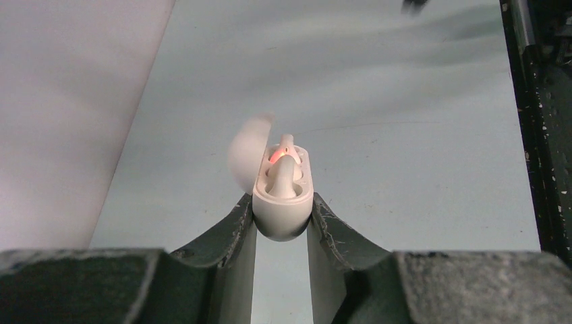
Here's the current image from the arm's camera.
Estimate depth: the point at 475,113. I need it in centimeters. About 40.0cm.
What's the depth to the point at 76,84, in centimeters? About 54.2cm from the camera.
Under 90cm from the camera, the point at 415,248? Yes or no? Yes
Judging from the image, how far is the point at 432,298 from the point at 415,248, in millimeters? They're about 374mm apart.
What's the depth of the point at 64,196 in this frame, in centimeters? About 52.1cm.
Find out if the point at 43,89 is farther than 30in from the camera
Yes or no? No
